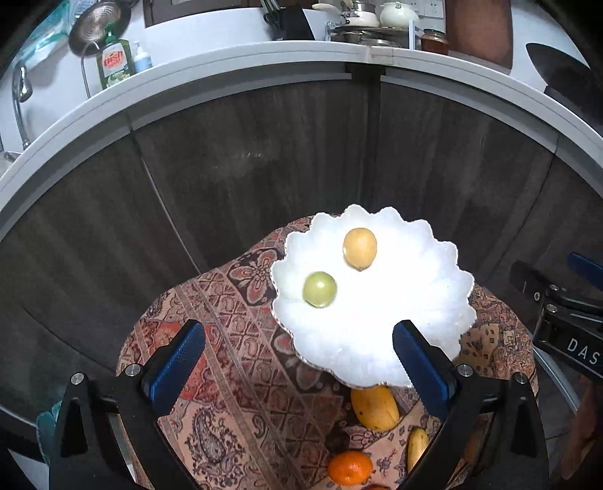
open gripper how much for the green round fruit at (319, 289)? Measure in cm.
4.5 centimeters.
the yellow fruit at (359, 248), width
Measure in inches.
2.1 inches.
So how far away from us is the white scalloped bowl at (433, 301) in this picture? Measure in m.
0.305 meters.
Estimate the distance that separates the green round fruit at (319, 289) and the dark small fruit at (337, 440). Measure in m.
0.191 meters.
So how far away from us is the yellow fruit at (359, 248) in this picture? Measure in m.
0.341 meters.
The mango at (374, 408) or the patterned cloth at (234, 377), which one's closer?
The mango.
